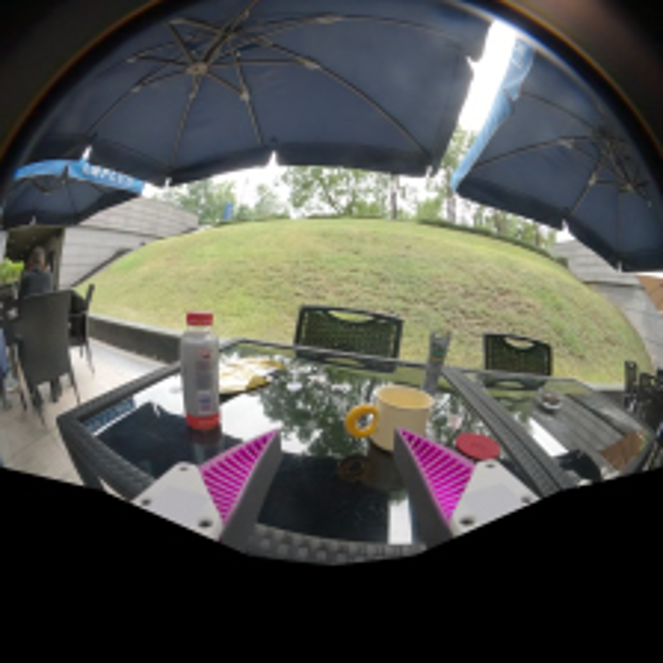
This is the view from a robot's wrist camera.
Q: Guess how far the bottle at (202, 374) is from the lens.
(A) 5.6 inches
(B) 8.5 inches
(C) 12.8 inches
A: (C) 12.8 inches
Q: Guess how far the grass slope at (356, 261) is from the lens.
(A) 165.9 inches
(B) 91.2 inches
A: (A) 165.9 inches
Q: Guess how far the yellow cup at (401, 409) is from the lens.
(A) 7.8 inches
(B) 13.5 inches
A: (B) 13.5 inches
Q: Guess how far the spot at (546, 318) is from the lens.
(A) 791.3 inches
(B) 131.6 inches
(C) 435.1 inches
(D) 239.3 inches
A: (B) 131.6 inches
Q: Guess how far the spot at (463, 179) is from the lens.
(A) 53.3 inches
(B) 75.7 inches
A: (A) 53.3 inches
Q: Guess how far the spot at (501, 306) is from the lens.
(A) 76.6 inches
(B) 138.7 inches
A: (B) 138.7 inches
